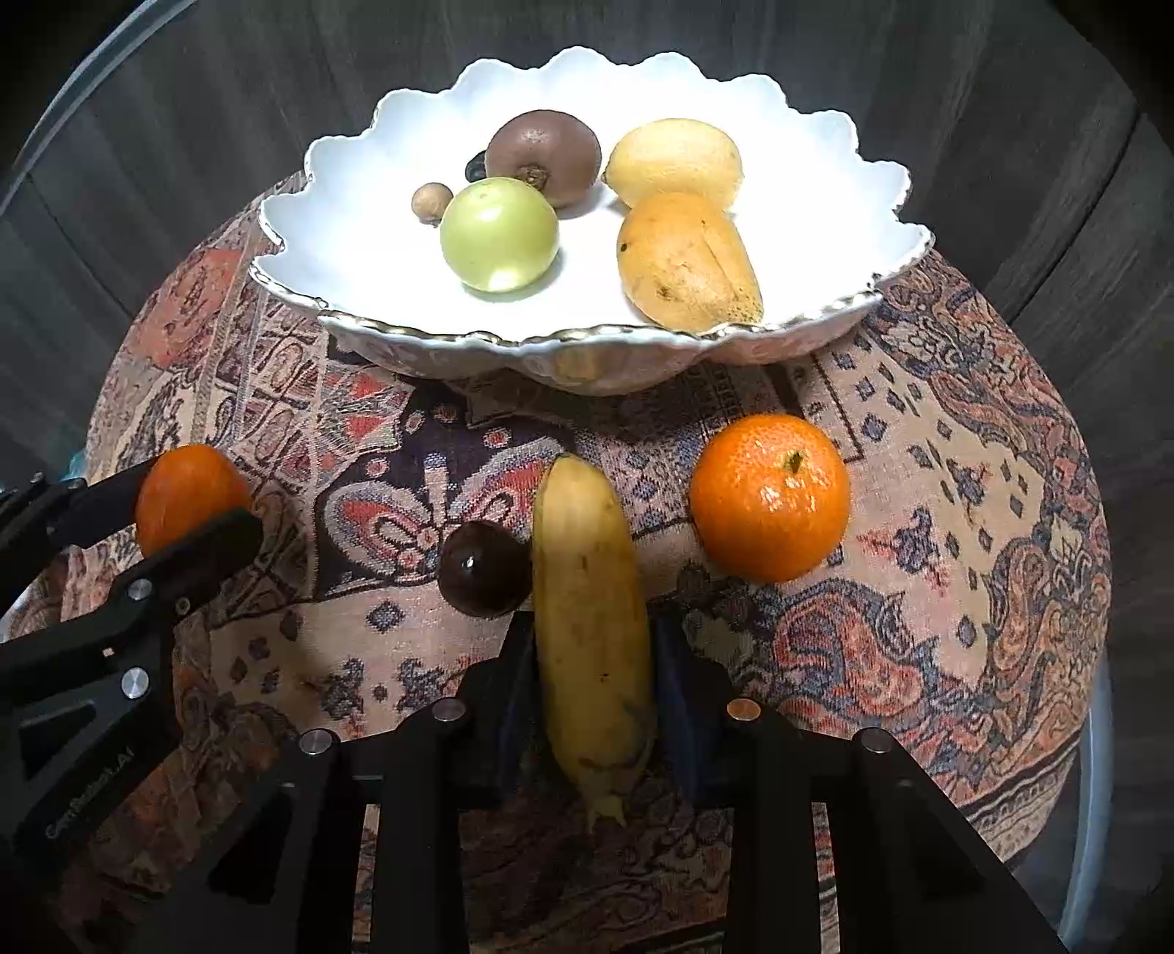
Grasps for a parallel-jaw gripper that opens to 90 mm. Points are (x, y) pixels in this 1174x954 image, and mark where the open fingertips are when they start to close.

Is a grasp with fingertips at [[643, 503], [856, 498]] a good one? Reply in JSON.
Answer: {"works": true}

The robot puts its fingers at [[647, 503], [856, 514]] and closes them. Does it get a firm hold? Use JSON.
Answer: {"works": true}

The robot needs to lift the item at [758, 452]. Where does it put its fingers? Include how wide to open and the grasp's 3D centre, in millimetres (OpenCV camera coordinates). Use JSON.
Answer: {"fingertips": [[674, 437], [839, 587]], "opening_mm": 69, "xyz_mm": [49, 2, 130]}

